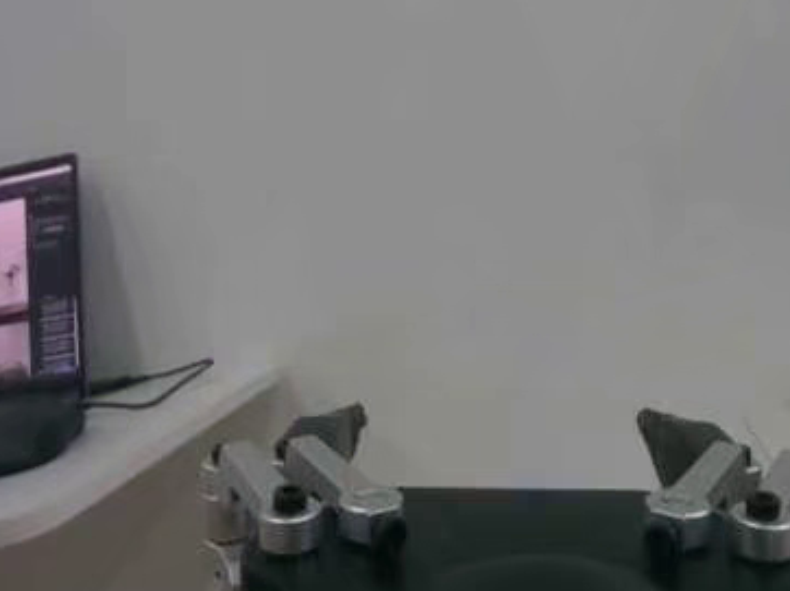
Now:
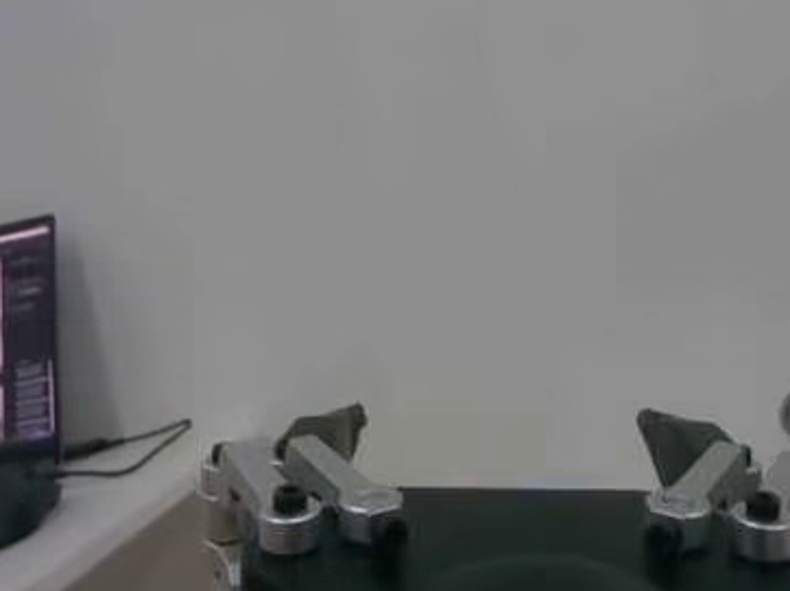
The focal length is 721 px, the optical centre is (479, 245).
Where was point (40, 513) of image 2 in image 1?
[66, 439]
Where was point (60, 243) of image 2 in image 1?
[82, 180]
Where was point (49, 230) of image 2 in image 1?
[71, 168]
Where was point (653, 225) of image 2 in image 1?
[678, 168]
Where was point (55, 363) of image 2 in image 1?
[80, 299]
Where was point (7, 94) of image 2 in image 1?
[29, 32]
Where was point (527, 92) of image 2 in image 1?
[551, 31]
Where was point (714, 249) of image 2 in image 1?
[740, 194]
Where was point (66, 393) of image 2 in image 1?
[91, 329]
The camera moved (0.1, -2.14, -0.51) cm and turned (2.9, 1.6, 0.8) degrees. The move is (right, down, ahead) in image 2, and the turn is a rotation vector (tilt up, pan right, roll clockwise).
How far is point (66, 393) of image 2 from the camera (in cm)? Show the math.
Same point in image 1: (91, 329)
Lens distortion: small
With the camera's turn undone = (91, 329) rotated by (-2.9, -1.6, -0.8) degrees = (63, 374)
Shift in y = 374 - 393 = -19 px
Pixels from centre = 374 - 245 = 129 px
Depth = (focal length · move down - pixels from centre · move ahead) / shift = (721 · (-2.14) - 129 · (-0.51)) / (-19) = (-1542.94 - (-65.79)) / (-19) = -1477.15 / (-19) = 77.7 cm
